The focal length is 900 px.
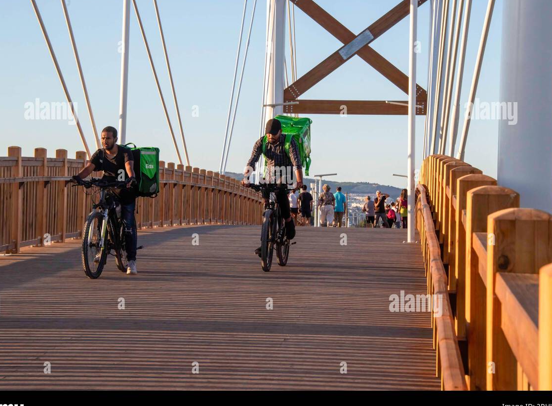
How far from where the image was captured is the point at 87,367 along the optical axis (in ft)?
17.0

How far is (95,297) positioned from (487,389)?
5736 millimetres

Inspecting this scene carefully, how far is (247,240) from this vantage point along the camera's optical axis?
1570 cm

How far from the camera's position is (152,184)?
10.1 meters

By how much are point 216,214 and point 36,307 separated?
68.8ft

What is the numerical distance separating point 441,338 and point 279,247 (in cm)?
654

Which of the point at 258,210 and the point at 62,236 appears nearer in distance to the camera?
the point at 62,236

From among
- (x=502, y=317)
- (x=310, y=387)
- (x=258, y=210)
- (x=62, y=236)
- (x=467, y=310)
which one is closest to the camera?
(x=502, y=317)

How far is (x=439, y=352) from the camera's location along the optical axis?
4638mm

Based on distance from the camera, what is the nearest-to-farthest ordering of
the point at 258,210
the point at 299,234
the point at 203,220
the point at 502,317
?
the point at 502,317
the point at 299,234
the point at 203,220
the point at 258,210

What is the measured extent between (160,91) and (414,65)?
10992 millimetres

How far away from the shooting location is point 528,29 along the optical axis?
475cm

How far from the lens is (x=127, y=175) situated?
9.66 meters

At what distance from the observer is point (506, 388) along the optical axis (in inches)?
107

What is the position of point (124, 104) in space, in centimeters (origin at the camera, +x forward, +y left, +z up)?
(1793, 303, 196)

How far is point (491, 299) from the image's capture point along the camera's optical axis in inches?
102

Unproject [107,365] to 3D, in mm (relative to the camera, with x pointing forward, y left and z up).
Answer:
(5267, 985, -952)

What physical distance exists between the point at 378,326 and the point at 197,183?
60.5 feet

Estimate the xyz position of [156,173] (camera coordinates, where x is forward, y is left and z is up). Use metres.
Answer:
(10.22, 1.36, 0.33)

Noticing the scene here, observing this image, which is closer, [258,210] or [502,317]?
[502,317]

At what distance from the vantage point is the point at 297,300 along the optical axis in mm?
8138

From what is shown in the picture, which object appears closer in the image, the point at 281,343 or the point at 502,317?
the point at 502,317

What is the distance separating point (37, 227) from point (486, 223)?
36.0 ft
